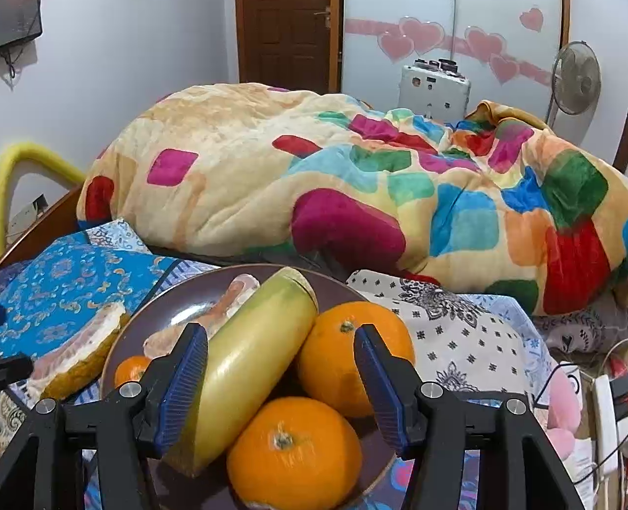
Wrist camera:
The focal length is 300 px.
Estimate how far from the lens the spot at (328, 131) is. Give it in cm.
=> 65 cm
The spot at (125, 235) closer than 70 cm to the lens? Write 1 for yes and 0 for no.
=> 1
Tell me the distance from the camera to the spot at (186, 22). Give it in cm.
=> 149 cm
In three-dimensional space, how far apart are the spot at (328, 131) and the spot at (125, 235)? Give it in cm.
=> 47 cm
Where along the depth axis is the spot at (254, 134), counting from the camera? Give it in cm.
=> 55 cm
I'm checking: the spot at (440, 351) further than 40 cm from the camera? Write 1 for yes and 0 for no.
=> 0
